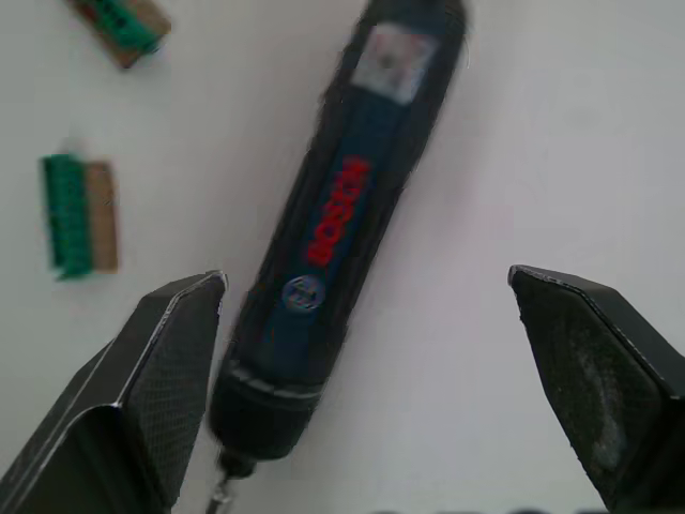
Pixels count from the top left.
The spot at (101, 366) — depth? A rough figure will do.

6 centimetres

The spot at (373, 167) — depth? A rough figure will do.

13 centimetres

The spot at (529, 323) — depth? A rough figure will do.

9 centimetres

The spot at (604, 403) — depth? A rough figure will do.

7 centimetres

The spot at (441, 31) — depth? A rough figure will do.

13 centimetres

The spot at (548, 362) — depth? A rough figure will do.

9 centimetres

